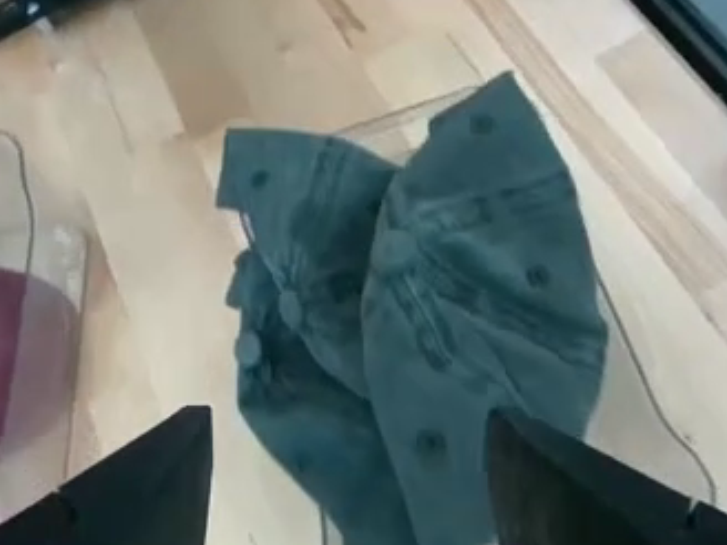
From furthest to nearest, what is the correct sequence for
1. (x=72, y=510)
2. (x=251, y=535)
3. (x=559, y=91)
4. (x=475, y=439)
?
(x=559, y=91), (x=251, y=535), (x=475, y=439), (x=72, y=510)

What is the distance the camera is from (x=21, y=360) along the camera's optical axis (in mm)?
432

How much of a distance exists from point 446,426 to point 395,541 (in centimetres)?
5.7

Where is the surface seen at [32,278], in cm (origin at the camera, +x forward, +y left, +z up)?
(48.9, 23.7, -0.4)

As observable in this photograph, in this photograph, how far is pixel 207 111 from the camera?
0.555m

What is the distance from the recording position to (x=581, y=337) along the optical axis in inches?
11.78

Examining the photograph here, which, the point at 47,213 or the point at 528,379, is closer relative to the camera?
the point at 528,379

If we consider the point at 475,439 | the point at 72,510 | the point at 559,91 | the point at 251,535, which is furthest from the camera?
the point at 559,91

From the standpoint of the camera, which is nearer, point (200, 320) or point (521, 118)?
point (521, 118)

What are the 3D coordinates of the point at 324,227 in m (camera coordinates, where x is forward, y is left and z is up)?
(0.327, 0.018, 0.020)

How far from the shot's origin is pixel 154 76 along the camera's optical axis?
57.8 centimetres

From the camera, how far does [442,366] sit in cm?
28.9

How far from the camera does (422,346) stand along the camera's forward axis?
0.289 m

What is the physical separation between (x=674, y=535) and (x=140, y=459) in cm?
5.5

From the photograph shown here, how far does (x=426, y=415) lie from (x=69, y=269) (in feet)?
1.089

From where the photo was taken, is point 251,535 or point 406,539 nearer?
point 406,539

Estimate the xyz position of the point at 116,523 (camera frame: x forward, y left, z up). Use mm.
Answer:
(63, 23, -23)

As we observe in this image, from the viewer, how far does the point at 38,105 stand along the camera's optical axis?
58.3 cm

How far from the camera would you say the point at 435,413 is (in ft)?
0.942

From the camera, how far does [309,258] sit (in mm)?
320

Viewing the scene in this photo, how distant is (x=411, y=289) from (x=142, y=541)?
0.751ft

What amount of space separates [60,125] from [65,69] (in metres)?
0.058

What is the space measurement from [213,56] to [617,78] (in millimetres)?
302
